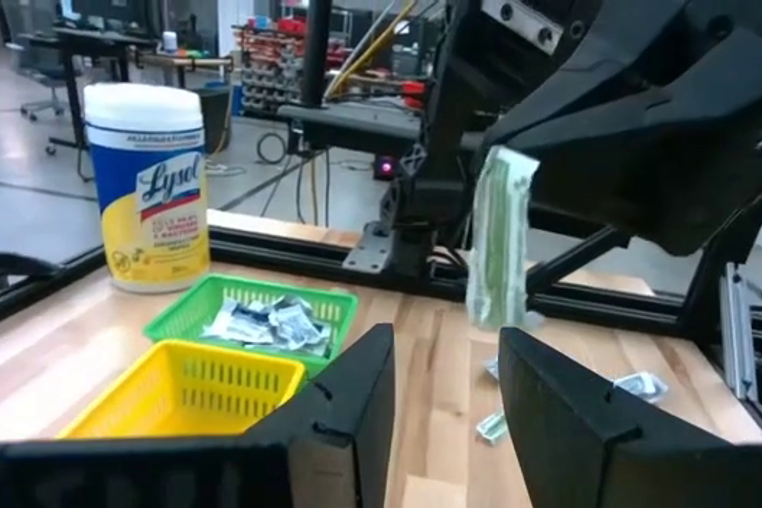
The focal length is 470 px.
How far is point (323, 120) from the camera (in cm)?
94.7
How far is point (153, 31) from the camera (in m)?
3.99
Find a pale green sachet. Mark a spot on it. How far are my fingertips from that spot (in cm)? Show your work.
Where the fingertips would meet: at (452, 345), depth ~ 11.0 cm
Pale green sachet: at (500, 237), depth ~ 10.5 cm
Forward = object depth - fingertip depth = 10.5 - 11.0 = -0.5 cm
Right of the fingertips ~ 1.0 cm
Down from the fingertips ~ -2.5 cm
Distance = sqrt(forward**2 + right**2 + down**2) = sqrt((-0.5)**2 + 1.0**2 + (-2.5)**2) = 2.7 cm
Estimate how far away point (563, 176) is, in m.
0.11
